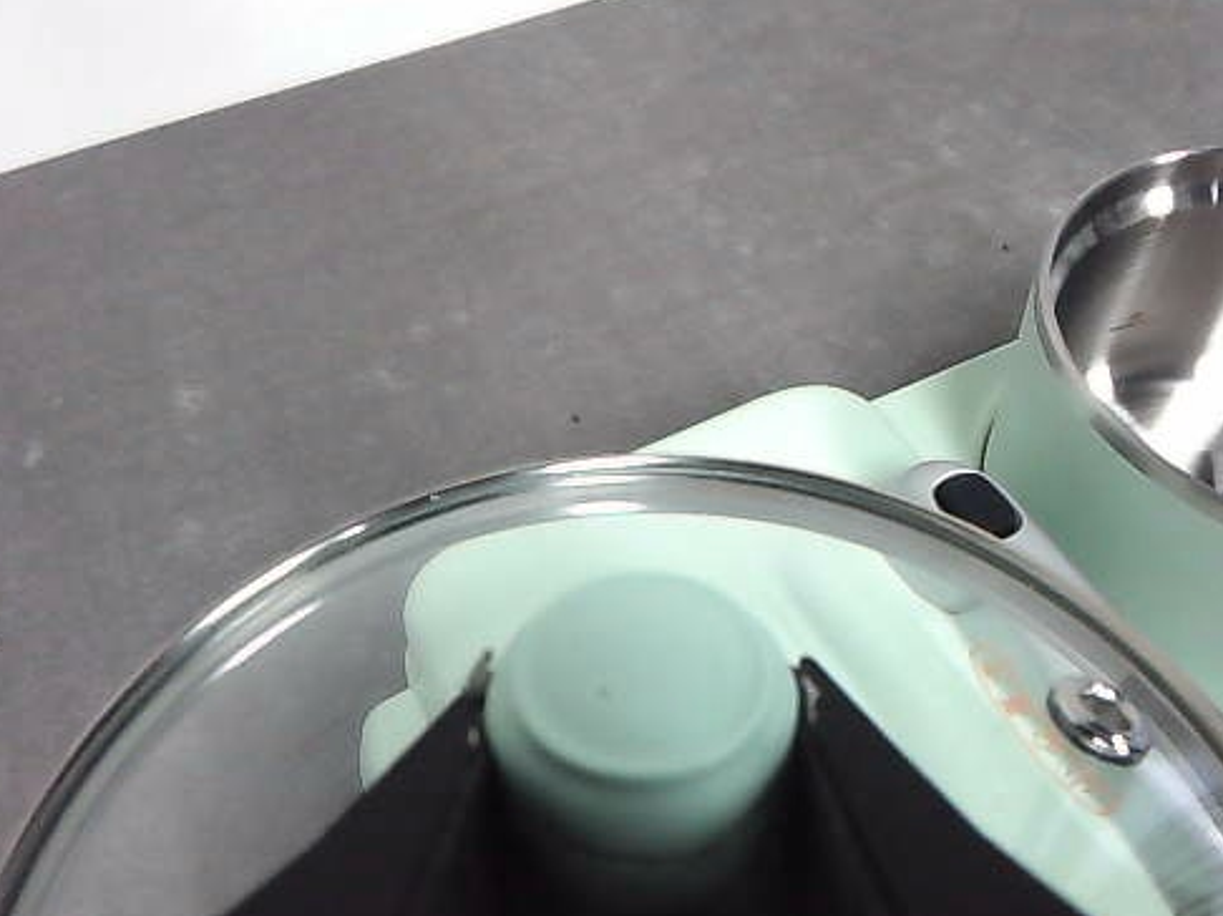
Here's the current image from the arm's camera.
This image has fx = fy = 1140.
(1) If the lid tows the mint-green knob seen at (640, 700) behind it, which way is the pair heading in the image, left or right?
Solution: right
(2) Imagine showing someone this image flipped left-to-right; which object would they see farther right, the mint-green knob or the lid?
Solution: the mint-green knob
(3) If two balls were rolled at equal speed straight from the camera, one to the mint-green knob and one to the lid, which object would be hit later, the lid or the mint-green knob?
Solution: the lid
